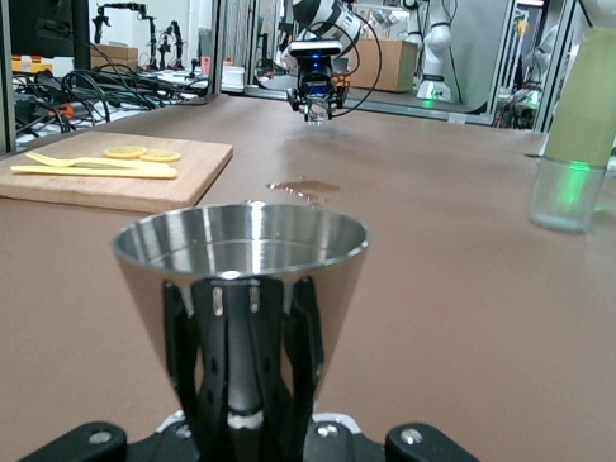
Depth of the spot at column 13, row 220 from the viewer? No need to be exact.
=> Approx. 44 cm.
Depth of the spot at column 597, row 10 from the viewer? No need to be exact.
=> Approx. 82 cm.
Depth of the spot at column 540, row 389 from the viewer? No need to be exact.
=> Approx. 29 cm.
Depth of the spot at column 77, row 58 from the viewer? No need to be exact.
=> Approx. 127 cm.
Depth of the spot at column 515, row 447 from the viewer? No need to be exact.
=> Approx. 24 cm.
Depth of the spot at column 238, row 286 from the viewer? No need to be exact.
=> Approx. 8 cm.
